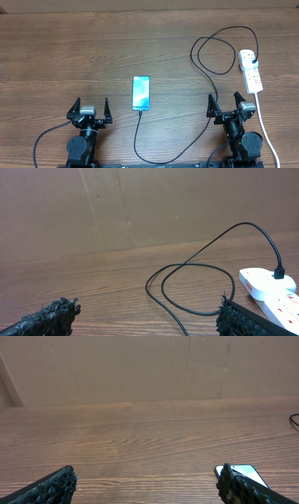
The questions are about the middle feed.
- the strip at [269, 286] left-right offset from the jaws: 0.209 m right.
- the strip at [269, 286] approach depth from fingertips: 0.141 m.
